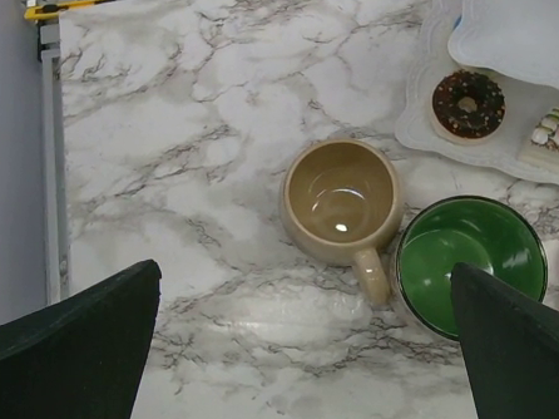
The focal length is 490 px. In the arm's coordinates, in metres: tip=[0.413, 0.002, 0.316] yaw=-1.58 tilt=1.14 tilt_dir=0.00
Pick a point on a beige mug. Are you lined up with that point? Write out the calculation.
Beige mug: pixel (342, 192)
Where the gripper would land if lowered straight down: (328, 321)
Gap right in the image ≈ 0.014 m
Gap up in the image ≈ 0.113 m
Image right, in the arm's axes = (cos(yaw), sin(yaw)) = (cos(-1.58), sin(-1.58)) = (-0.009, -1.000)
Image up, in the arm's axes = (-sin(yaw), cos(yaw)) = (1.000, -0.009)
Move = gap right · image right + gap up · image up = 0.014 · (-0.009, -1.000) + 0.113 · (1.000, -0.009) = (0.113, -0.015) m
Goal = tip + move = (0.413, 0.002) + (0.113, -0.015) = (0.526, -0.013) m
Length of the move = √(0.113² + (-0.015)²) = 0.114 m
Lined up (within 0.02 m)? 0.114 ≥ 0.02, so no
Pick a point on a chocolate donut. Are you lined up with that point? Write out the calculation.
Chocolate donut: pixel (468, 107)
Where the gripper would land if lowered straight down: (328, 321)
Gap right in the image ≈ 0.130 m
Gap up in the image ≈ 0.190 m
Image right, in the arm's axes = (cos(yaw), sin(yaw)) = (cos(-1.58), sin(-1.58)) = (-0.009, -1.000)
Image up, in the arm's axes = (-sin(yaw), cos(yaw)) = (1.000, -0.009)
Move = gap right · image right + gap up · image up = 0.130 · (-0.009, -1.000) + 0.190 · (1.000, -0.009) = (0.189, -0.132) m
Goal = tip + move = (0.413, 0.002) + (0.189, -0.132) = (0.602, -0.130) m
Length of the move = √(0.189² + (-0.132)²) = 0.231 m
Lined up (within 0.02 m)? 0.231 ≥ 0.02, so no
